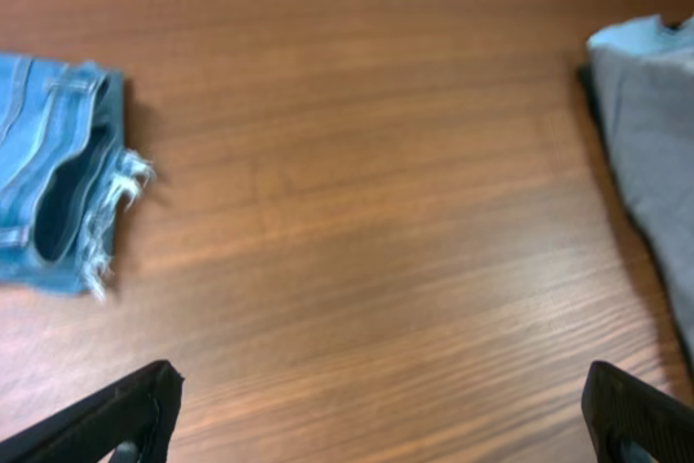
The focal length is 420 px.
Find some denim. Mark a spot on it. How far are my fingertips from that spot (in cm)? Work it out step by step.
Where the fingertips would meet: pixel (381, 382), depth ≈ 9.5 cm
Denim: pixel (54, 167), depth ≈ 33.8 cm
Forward = object depth - fingertip depth = 33.8 - 9.5 = 24.3 cm
Right of the fingertips ≈ -26.8 cm
Down from the fingertips ≈ -8.8 cm
Total distance = sqrt(forward^2 + right^2 + down^2) = sqrt(24.3^2 + (-26.8)^2 + (-8.8)^2) = 37.2 cm
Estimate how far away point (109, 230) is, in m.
0.380
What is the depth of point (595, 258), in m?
0.506
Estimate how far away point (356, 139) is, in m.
0.489
